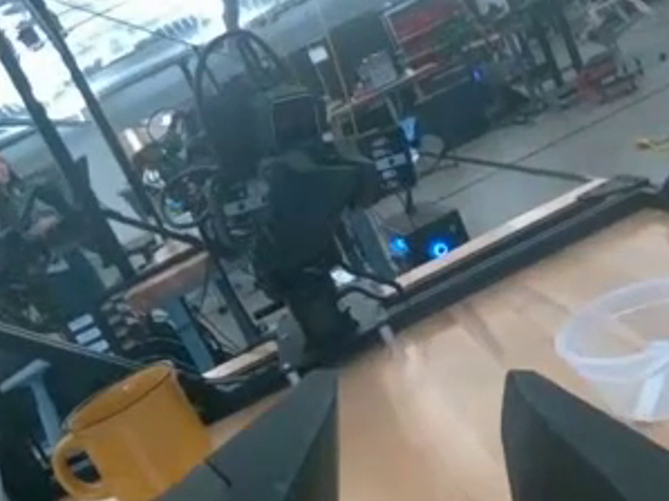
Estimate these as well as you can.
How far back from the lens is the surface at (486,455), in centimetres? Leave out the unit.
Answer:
46.5
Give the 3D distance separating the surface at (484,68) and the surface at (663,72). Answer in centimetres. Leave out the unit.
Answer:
123.7
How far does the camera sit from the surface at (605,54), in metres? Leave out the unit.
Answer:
5.338
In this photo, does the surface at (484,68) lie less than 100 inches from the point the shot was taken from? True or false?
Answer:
false
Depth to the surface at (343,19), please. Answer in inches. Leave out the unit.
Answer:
208.4
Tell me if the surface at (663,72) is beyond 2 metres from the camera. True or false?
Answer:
true
